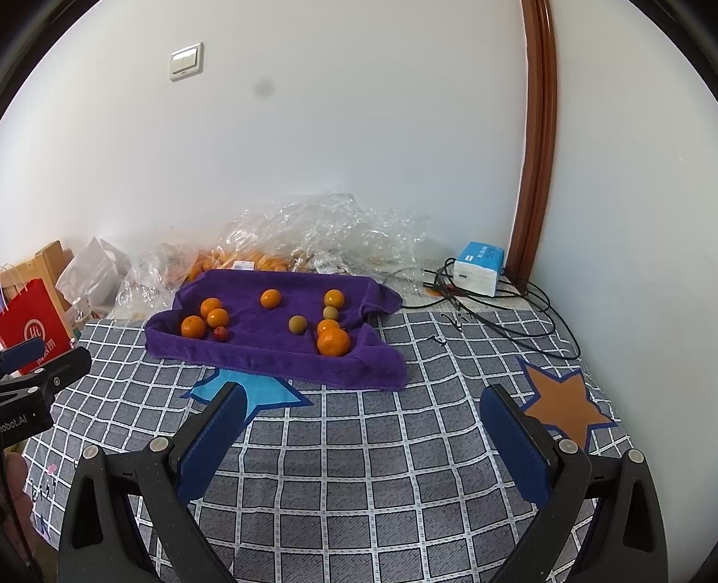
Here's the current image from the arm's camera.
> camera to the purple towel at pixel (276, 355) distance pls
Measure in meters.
Relative to the camera, the purple towel at pixel (276, 355) sits at a depth of 0.325 m.
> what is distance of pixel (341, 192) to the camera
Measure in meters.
In this image, the depth of pixel (341, 192) is roughly 0.584 m.
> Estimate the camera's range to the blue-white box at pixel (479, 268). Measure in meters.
The camera is separated from the blue-white box at pixel (479, 268) by 0.495 m.
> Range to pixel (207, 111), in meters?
Relative to the camera, pixel (207, 111) sits at a depth of 0.467 m.
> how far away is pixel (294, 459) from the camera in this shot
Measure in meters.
From the lens, pixel (294, 459) is about 0.240 m away.
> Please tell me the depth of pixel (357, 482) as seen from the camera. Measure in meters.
Seen from the camera, pixel (357, 482) lies at a depth of 0.220 m.
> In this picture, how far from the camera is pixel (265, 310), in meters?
Pixel (265, 310) lies at roughly 0.453 m from the camera.
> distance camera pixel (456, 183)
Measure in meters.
From the viewpoint of this photo, pixel (456, 183) is 0.576 m away.
